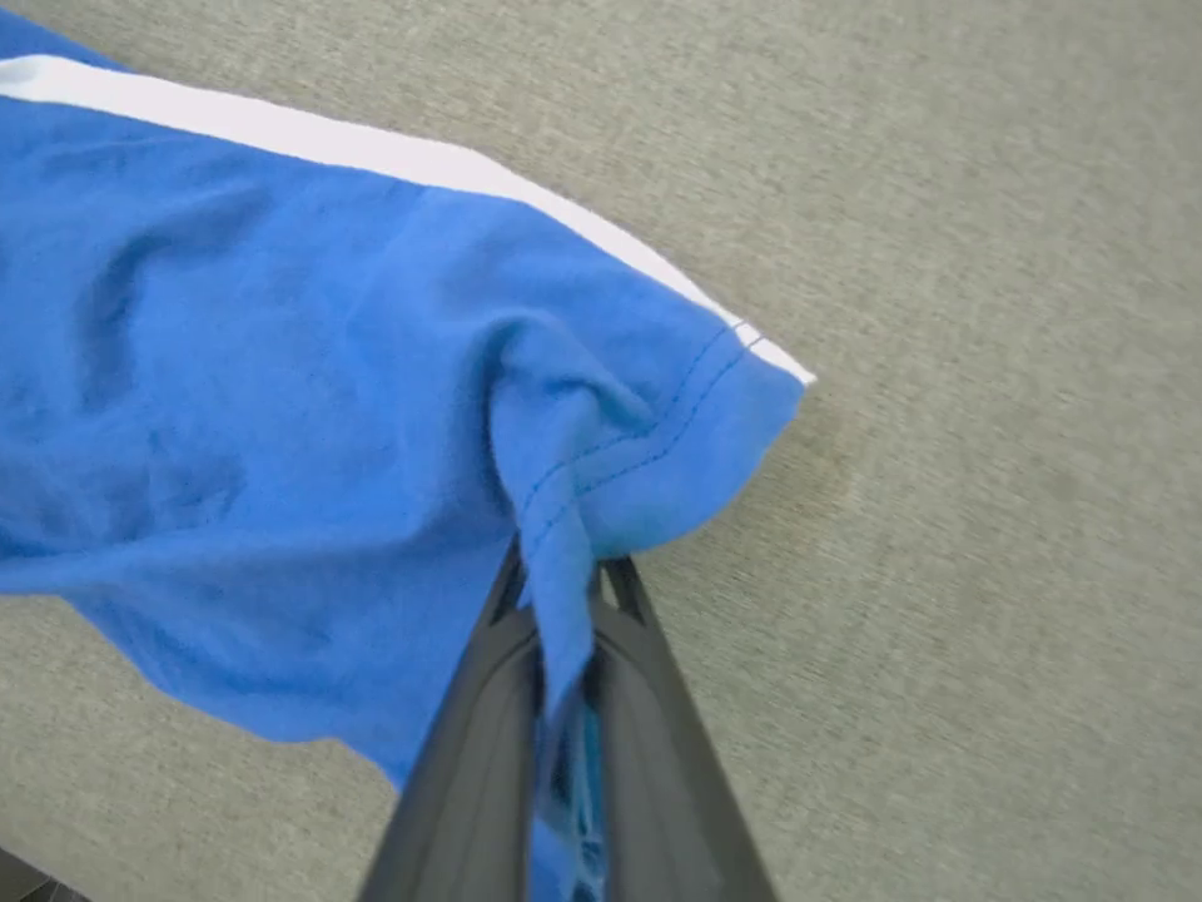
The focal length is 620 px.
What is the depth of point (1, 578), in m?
0.15
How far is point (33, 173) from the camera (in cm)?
16.0
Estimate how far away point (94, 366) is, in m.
0.15
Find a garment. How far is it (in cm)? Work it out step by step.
Location: (212, 352)
Edges: (80, 612), (325, 119)
Size in the image = √((325 - 80)² + (612 - 119)²) = 551 px
Real size ≈ 14.7 cm
Distance from the camera = focal length · real size / size in the image = 620 · 14.7 / 551 = 16.5 cm
